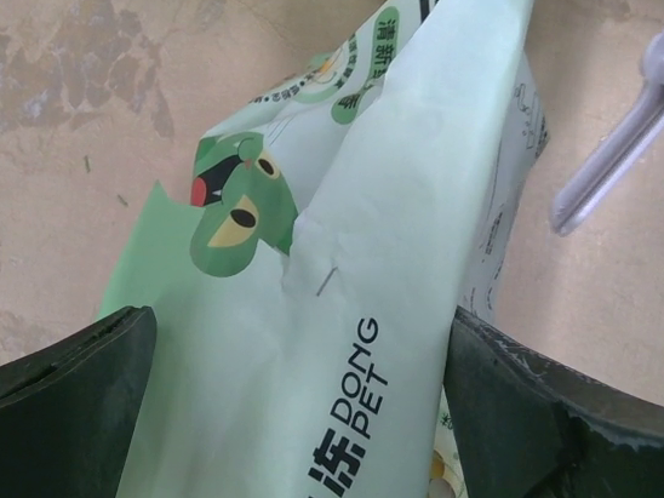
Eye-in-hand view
Guess how far the bag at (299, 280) is from the lens. Tell me briefly.
I'd estimate 12.8cm.
